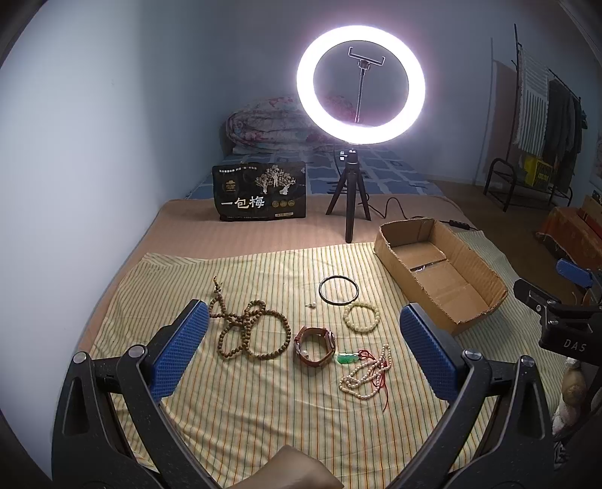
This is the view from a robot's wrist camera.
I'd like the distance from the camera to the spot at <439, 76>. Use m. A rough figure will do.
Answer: The estimated depth of the spot at <439, 76> from the camera is 1.27 meters.
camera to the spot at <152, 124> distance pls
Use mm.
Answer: The camera sees the spot at <152, 124> at a depth of 524 millimeters.
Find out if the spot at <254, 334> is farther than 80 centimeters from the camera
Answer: No.
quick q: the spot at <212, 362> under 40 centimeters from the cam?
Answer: Yes.
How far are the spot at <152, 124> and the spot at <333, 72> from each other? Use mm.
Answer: The vector from the spot at <152, 124> to the spot at <333, 72> has a length of 1331 millimeters.
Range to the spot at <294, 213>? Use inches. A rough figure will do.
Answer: Along the camera's viewing axis, the spot at <294, 213> is 23 inches out.
